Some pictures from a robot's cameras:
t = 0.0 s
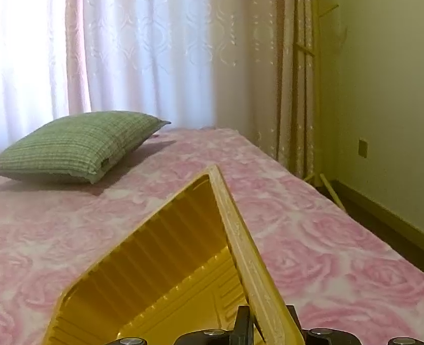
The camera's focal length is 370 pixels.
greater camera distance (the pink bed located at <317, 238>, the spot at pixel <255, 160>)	the spot at pixel <255, 160>
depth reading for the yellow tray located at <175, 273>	327 mm
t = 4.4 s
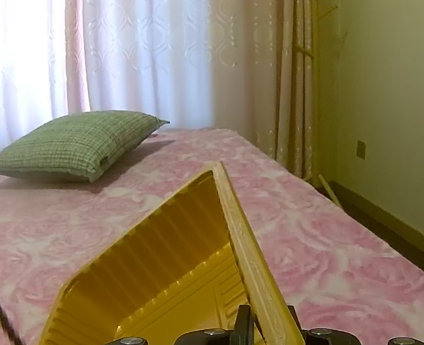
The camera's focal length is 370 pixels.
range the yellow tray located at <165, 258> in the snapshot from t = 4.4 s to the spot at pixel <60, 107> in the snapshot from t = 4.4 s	1693 mm
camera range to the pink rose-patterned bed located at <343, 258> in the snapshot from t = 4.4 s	424 mm
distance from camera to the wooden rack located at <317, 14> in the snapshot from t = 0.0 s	1919 mm
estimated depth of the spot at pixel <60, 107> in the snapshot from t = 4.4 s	1810 mm
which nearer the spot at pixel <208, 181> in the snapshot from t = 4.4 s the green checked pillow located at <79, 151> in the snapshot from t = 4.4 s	the spot at pixel <208, 181> in the snapshot from t = 4.4 s
